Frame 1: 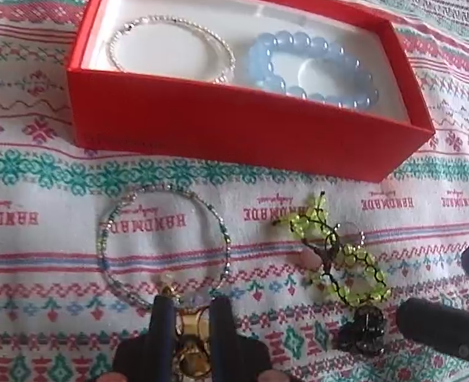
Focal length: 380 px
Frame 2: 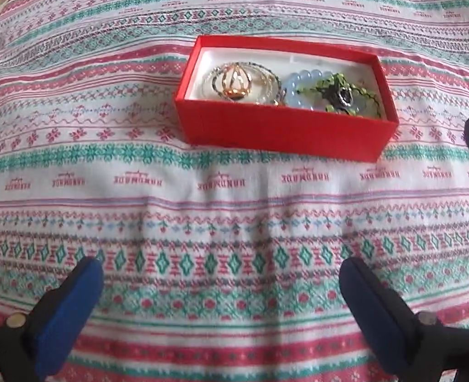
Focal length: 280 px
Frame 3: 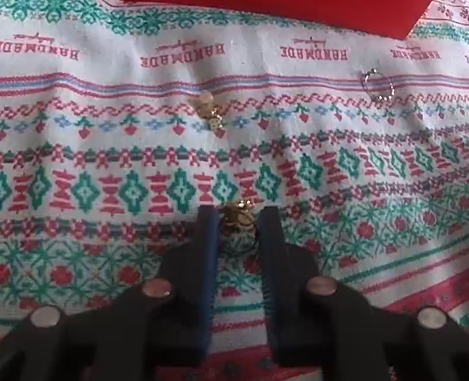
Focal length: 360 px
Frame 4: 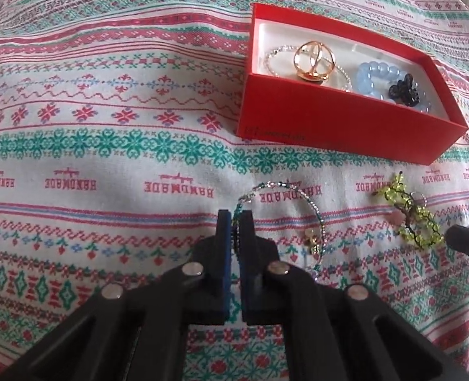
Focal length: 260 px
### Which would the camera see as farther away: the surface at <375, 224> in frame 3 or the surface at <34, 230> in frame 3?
the surface at <375, 224> in frame 3

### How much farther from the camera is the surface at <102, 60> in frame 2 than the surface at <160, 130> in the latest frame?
142mm

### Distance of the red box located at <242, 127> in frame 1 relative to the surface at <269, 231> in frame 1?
53mm

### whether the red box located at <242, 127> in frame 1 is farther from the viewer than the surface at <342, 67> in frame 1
no

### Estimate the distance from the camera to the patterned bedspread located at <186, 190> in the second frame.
225mm

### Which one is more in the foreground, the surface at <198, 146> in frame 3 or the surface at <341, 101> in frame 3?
the surface at <198, 146> in frame 3

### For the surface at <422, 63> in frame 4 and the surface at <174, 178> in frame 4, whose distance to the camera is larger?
the surface at <422, 63> in frame 4

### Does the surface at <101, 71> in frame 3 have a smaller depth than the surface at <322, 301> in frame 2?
yes

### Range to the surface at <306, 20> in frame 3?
182mm

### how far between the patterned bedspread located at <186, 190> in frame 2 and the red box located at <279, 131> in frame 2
89mm

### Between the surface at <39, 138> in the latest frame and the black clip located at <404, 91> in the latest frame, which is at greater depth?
the black clip located at <404, 91> in the latest frame

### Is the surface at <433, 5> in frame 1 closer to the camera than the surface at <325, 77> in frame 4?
no

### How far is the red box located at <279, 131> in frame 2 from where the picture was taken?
216mm

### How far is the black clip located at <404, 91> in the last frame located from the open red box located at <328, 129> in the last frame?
77mm

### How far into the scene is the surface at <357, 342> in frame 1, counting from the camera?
164mm

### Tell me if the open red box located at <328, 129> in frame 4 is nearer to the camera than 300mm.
yes

